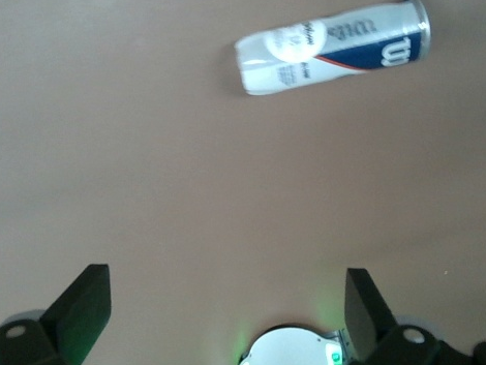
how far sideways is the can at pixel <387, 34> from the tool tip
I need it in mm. 159 millimetres right.
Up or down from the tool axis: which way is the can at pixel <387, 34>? Up.
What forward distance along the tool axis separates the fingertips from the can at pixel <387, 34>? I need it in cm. 29.6 centimetres.
